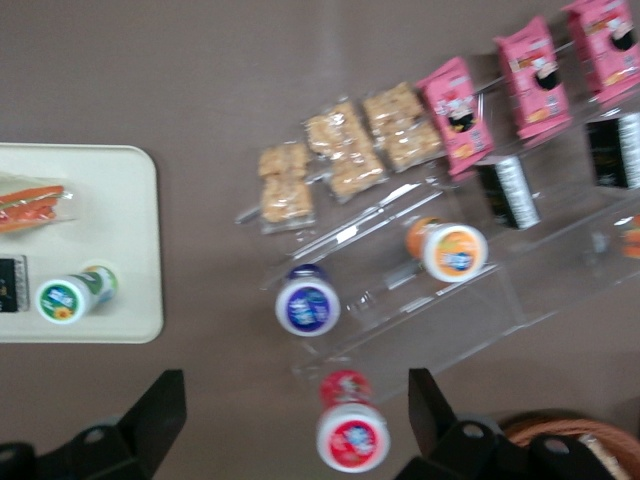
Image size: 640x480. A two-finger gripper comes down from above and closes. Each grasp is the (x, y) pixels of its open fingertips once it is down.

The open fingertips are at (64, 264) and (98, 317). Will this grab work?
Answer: Yes

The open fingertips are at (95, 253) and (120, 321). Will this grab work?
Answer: No

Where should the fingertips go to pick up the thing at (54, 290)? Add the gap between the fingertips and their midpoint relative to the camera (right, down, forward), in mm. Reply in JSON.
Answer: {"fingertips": [[59, 267], [91, 320]], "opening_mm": 75, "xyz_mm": [-305, 66, 469]}

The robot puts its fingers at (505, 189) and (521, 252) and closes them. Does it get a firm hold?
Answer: No

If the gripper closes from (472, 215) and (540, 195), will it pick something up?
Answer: Yes

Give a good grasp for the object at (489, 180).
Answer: [[464, 182], [540, 199]]

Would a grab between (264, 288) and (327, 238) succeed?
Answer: No

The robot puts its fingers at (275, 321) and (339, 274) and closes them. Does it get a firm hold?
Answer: Yes

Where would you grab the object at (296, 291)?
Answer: [[269, 298], [347, 299]]

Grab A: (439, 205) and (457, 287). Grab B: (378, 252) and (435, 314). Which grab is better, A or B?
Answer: A

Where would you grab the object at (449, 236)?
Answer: [[425, 281], [463, 214]]

